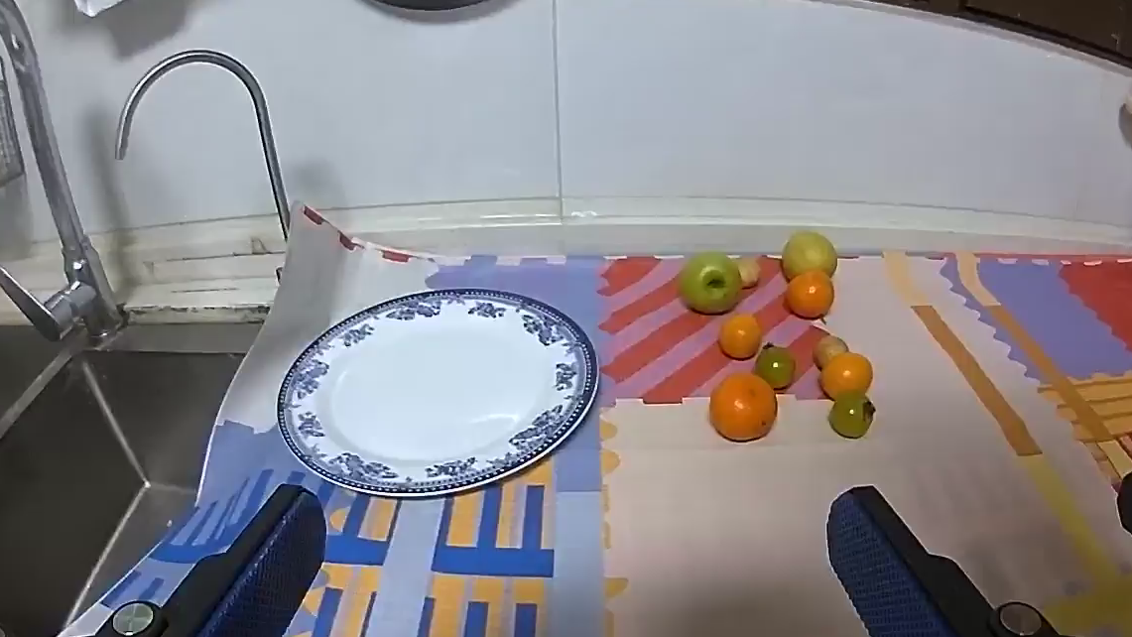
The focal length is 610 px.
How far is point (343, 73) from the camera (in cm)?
47.5
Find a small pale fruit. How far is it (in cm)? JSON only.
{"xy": [807, 249], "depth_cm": 49.3}
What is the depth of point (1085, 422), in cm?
33.9
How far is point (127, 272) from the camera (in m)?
0.560
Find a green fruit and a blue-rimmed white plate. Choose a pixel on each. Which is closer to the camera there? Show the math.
Green fruit: at (707, 281), depth ≈ 46.2 cm
Blue-rimmed white plate: at (432, 393), depth ≈ 40.1 cm
Depths: 40.1 < 46.2
Answer: blue-rimmed white plate
